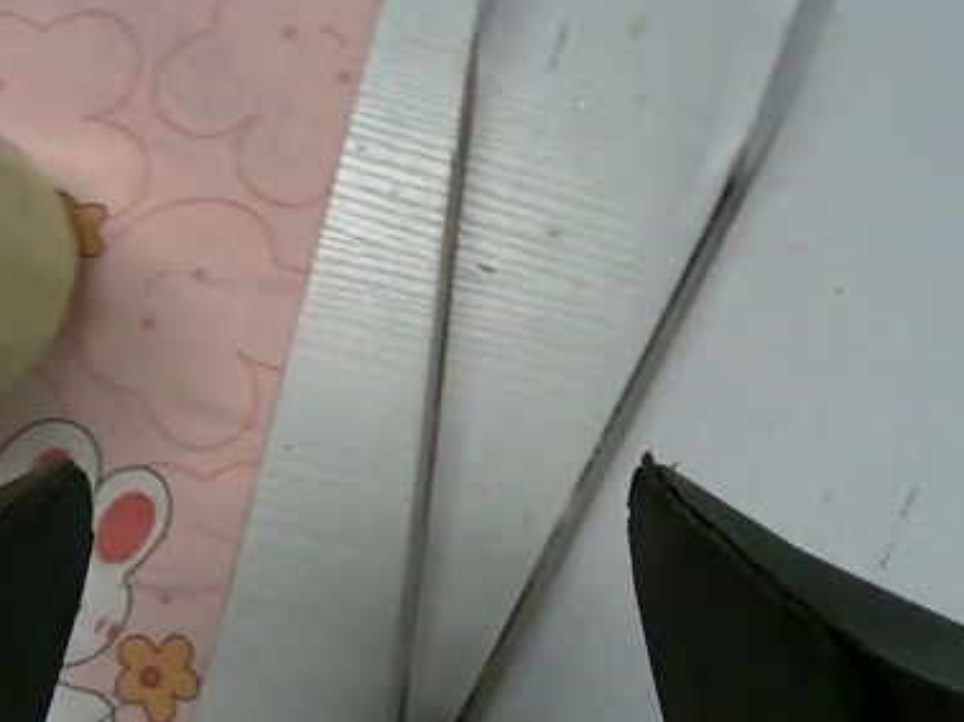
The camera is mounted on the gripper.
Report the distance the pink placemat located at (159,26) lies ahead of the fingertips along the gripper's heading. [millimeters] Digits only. 185
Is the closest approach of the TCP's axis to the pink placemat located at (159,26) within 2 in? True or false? False
